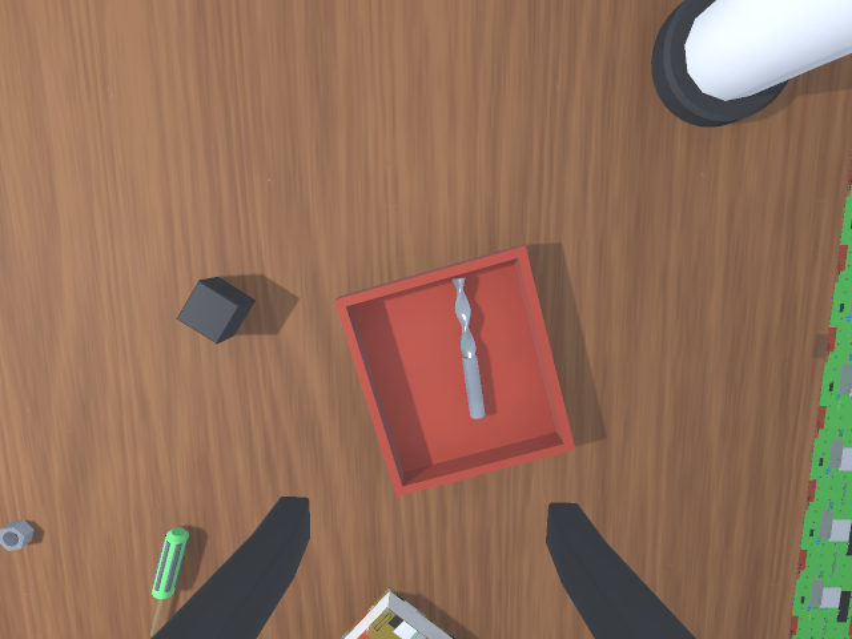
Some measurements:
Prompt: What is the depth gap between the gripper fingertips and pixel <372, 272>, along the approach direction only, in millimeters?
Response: 229 mm

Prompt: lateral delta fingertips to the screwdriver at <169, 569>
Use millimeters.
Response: left: 206 mm

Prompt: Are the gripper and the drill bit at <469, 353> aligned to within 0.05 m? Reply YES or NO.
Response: YES

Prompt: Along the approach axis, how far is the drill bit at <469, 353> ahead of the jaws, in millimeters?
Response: 218 mm

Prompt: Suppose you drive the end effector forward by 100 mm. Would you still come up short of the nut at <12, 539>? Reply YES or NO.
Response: YES

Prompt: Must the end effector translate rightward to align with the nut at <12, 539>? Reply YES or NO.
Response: NO

